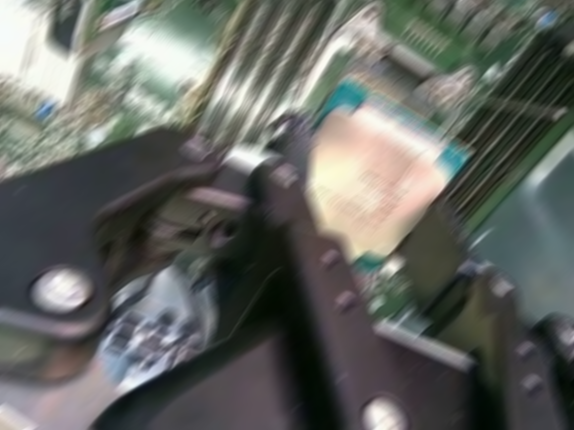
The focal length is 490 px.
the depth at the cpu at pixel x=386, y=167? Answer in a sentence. The cpu at pixel x=386, y=167 sits about 14.7 centimetres away.
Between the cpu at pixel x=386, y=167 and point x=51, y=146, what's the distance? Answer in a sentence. I get 21.2 centimetres.
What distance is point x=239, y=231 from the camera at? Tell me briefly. Around 10.9 centimetres.
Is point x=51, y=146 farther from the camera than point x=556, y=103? yep
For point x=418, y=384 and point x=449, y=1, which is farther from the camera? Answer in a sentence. It would be point x=449, y=1.
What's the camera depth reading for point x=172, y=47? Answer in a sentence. It's 24.7 centimetres away.
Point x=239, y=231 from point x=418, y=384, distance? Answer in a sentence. That's roughly 5.0 centimetres.
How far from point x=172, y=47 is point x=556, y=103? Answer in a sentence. I'd say 19.4 centimetres.
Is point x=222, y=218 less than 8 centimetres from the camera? nope
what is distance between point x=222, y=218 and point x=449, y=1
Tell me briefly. 17.1 centimetres or so.
